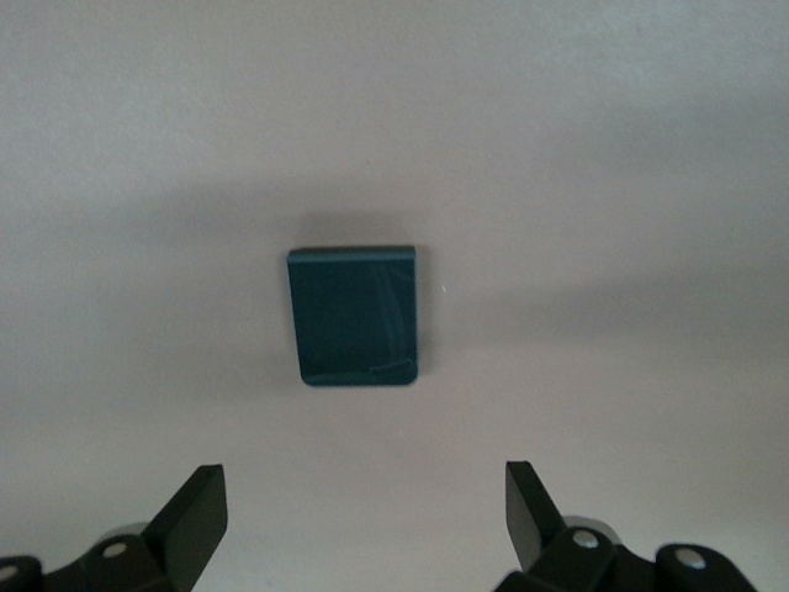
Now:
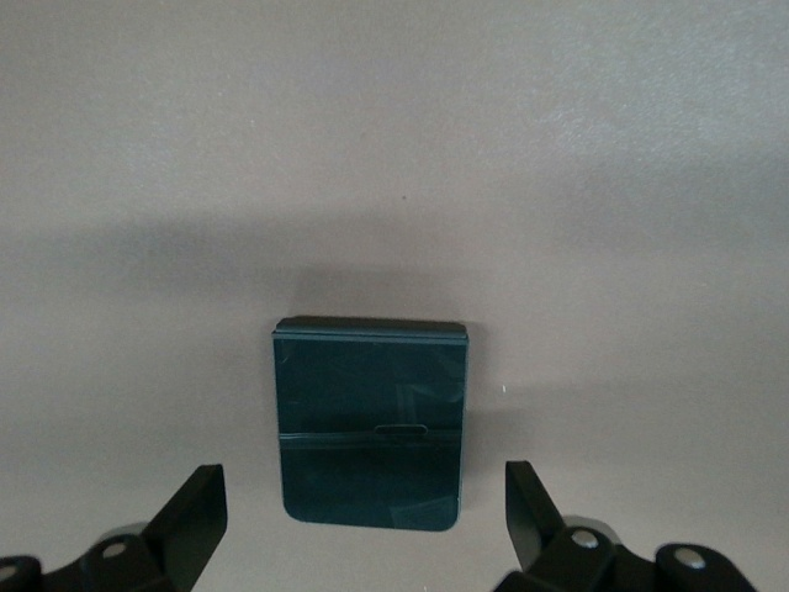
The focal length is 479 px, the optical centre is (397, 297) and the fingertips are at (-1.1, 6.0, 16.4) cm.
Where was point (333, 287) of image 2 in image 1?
[324, 226]
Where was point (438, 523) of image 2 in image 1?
[405, 379]
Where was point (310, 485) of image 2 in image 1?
[318, 360]
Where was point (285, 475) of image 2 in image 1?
[301, 357]
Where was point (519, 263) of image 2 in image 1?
[448, 202]
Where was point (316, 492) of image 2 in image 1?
[322, 364]
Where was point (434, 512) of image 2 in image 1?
[402, 371]
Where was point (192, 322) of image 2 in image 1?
[226, 258]
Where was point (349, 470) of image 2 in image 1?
[343, 348]
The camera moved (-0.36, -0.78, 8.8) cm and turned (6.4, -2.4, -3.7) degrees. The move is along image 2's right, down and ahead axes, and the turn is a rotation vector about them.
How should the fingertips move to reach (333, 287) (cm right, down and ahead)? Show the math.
In image 1: (324, 226)
Lens distortion: small
With the camera's turn undone = (324, 226) rotated by (-6.4, 2.4, 3.7) degrees = (348, 276)
Parallax in x = 348 − 333 = 15 px
Pixels from centre = 348 − 397 = -49 px
Depth = (focal length × move right − pixels from centre × move ahead) ÷ parallax = (479 × (-0.36) − (-49) × 8.8) ÷ 15 = (-172.44 − (-431.2)) ÷ 15 = 258.76 ÷ 15 = 17.3 cm
Right of the camera = (x − centre x) × depth ÷ focal length = (333 − 397) × 17.3 ÷ 479 = -2.3 cm
Down from the camera = (y − centre y) × depth ÷ focal length = (287 − 297) × 17.3 ÷ 479 = -0.4 cm
Offset = (right, down, depth) − fingertips = (-2.3, -0.4, 17.3) − (-1.1, 6.0, 16.4) = (-1.2, -6.4, 0.9) cm
Between the fingers? no
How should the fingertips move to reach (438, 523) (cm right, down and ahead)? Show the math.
In image 1: (405, 379)
Lens distortion: small
With the camera's turn undone = (405, 379) rotated by (-6.4, 2.4, 3.7) degrees = (418, 437)
Parallax in y = 437 − 523 = -86 px
Pixels from centre = 437 − 297 = 140 px
Depth = (focal length × move down − pixels from centre × move ahead) ÷ parallax = (479 × (-0.78) − 140 × 8.8) ÷ (-86) = (-373.62 − 1232) ÷ (-86) = -1605.62 ÷ (-86) = 18.7 cm
Right of the camera = (x − centre x) × depth ÷ focal length = (438 − 397) × 18.7 ÷ 479 = 1.6 cm
Down from the camera = (y − centre y) × depth ÷ focal length = (523 − 297) × 18.7 ÷ 479 = 8.8 cm
Offset = (right, down, depth) − fingertips = (1.6, 8.8, 18.7) − (-1.1, 6.0, 16.4) = (2.7, 2.8, 2.3) cm
Between the fingers? no
